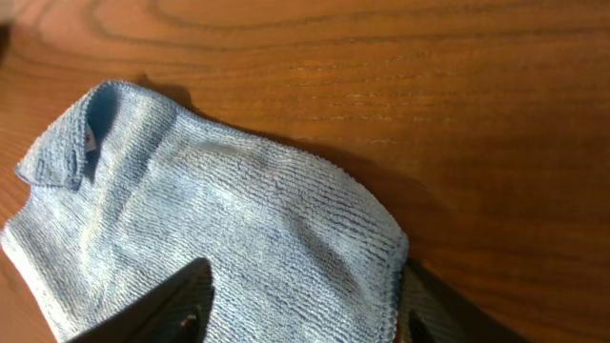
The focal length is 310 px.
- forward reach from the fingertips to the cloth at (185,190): 6.5 centimetres
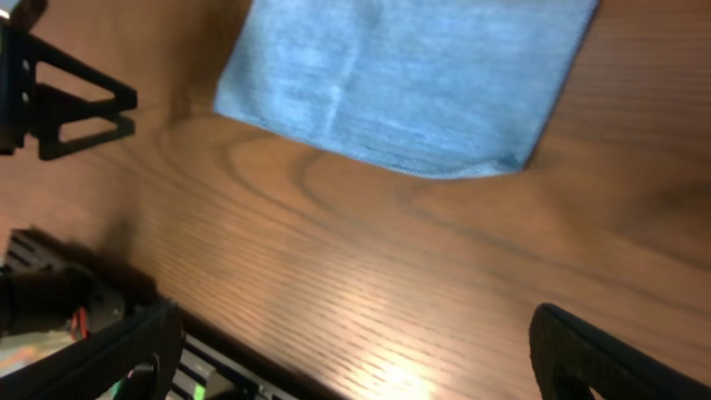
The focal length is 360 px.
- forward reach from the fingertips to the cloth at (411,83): 20.5 centimetres
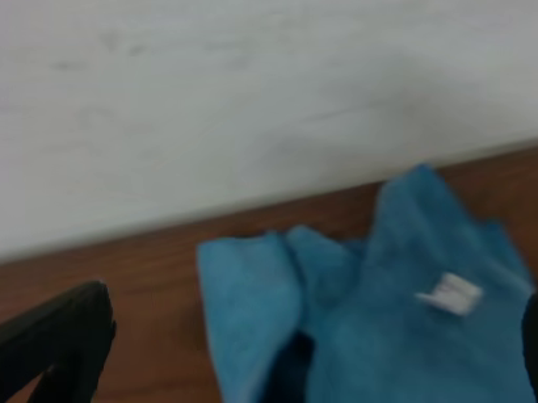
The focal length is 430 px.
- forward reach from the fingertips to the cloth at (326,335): 10.2 centimetres
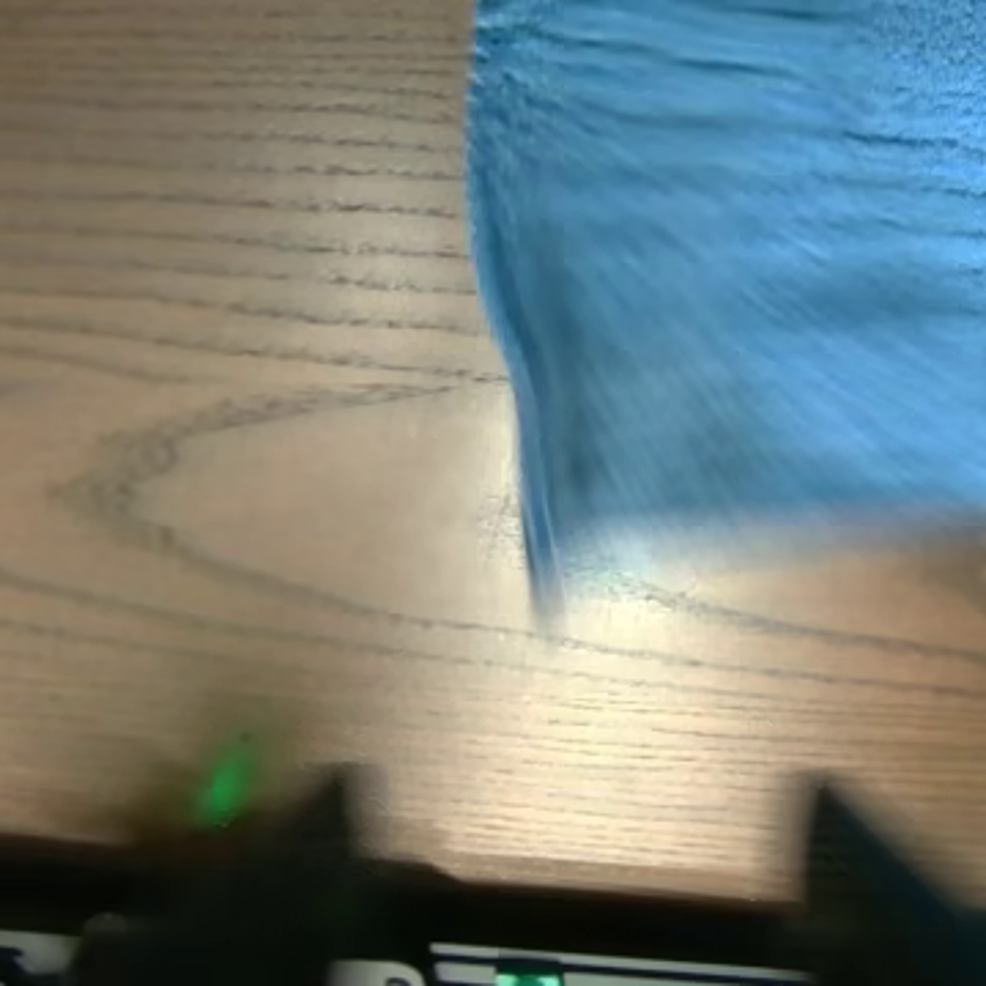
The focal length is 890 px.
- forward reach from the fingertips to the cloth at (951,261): 9.4 centimetres
